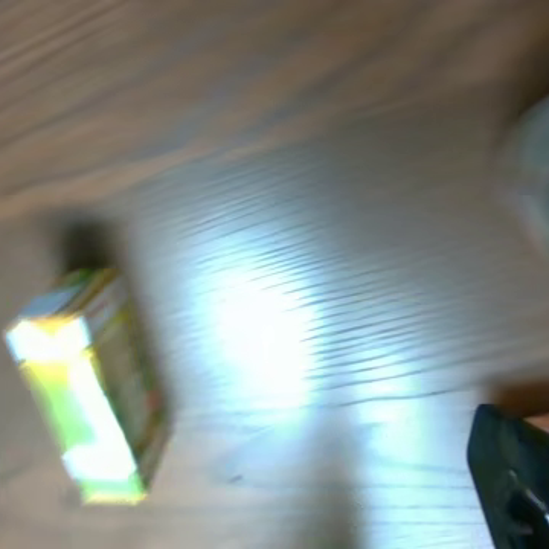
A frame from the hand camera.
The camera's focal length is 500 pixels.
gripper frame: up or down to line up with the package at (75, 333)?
Go down.
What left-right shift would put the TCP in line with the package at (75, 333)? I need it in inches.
Approximately 2.9in to the left.
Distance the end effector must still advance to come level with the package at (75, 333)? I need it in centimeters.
Approx. 14.2cm.
